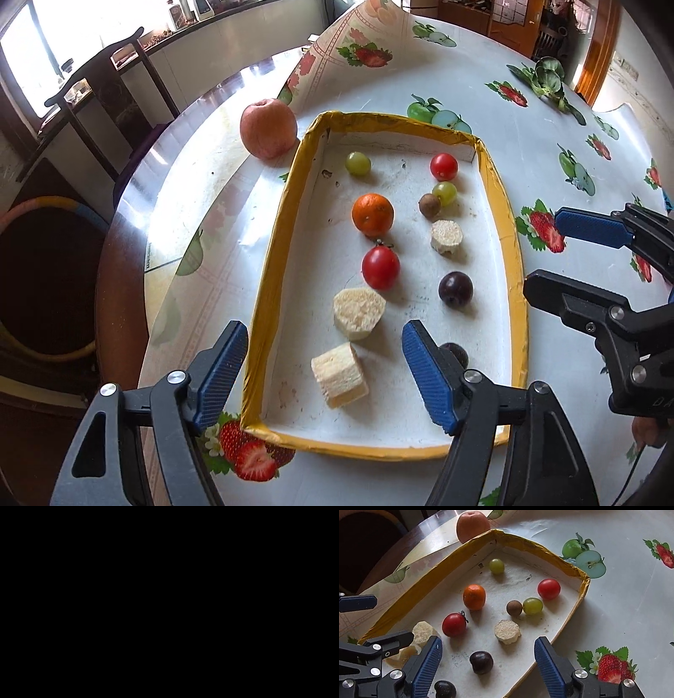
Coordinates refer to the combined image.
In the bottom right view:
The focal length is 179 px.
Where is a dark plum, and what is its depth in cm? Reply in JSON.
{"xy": [481, 662], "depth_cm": 18.7}
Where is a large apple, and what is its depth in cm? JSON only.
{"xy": [473, 526], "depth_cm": 32.2}
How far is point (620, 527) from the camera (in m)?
0.269
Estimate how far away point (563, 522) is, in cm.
32.3
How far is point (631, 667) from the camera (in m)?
0.161
